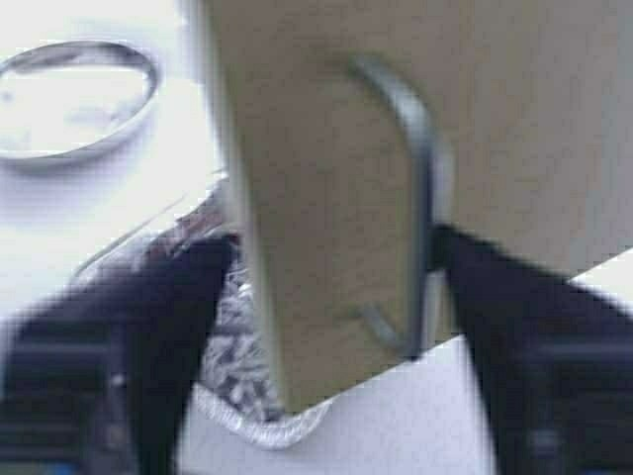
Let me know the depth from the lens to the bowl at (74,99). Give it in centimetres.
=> Somewhere near 86.3 centimetres.
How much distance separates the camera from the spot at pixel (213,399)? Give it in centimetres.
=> Close to 55.4 centimetres.
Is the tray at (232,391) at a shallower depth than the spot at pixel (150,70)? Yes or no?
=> Yes.
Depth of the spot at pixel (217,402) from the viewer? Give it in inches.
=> Somewhere near 21.9 inches.
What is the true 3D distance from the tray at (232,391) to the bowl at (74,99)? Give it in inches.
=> Close to 20.3 inches.
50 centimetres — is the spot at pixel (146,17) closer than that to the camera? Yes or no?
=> No.
